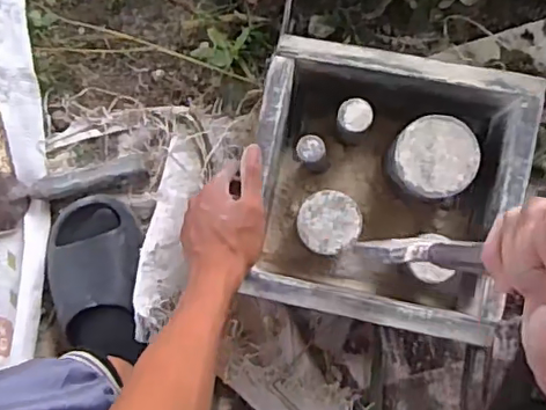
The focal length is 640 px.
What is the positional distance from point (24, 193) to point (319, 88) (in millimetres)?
349

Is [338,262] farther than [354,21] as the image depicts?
No

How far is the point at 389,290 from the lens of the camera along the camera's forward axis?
66.9 cm

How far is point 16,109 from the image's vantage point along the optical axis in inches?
28.42

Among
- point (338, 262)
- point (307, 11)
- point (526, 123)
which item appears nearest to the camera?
point (526, 123)

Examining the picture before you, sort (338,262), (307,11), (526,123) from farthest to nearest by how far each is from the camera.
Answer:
(307,11), (338,262), (526,123)

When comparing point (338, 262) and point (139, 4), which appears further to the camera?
point (139, 4)

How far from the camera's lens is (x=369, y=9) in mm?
732

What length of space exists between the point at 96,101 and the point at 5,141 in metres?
0.11

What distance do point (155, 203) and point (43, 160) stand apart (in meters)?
0.15

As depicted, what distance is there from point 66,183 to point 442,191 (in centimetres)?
40.1

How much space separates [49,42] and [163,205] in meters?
0.23

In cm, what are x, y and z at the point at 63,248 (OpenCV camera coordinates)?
(-22.9, 4.7, 69.8)

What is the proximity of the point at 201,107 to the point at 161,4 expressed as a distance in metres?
0.14

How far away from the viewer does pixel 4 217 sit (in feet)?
2.37

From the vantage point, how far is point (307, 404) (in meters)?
0.69

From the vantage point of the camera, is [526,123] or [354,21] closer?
[526,123]

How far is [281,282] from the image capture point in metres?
0.58

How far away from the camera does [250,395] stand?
699mm

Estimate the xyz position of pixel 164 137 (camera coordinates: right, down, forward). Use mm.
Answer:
(-122, -76, 724)

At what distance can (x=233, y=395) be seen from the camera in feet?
2.40

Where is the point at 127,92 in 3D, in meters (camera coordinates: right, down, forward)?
(-0.166, -0.129, 0.733)

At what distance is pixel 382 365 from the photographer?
0.72 meters
